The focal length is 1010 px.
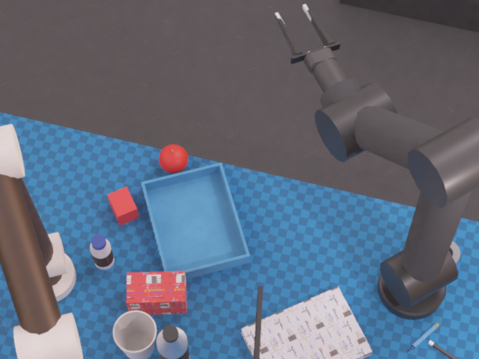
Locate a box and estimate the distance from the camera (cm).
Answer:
[156, 292], 202.9 cm

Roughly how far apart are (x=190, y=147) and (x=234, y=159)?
146 mm

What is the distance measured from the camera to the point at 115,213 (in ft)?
7.066

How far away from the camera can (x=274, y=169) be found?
314.3 cm

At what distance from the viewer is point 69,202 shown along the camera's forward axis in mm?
2202

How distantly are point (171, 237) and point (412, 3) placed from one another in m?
1.532

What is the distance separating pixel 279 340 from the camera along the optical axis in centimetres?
203.9

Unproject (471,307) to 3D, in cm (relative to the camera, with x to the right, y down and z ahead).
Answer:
(48.3, 26.6, 210.1)

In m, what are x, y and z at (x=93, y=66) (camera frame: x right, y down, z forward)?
(-0.480, -0.370, 3.305)

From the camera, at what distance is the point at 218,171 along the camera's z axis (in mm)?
2227

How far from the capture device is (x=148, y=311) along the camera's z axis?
81.49 inches

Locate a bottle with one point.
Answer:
(102, 252)

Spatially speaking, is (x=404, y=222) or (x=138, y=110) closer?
(x=404, y=222)

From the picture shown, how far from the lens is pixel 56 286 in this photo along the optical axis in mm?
2079

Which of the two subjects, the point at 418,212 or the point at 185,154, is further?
the point at 185,154

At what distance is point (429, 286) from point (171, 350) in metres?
0.519

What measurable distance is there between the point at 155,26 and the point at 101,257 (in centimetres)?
146.9

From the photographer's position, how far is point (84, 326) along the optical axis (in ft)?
6.818

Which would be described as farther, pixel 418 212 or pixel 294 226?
pixel 294 226
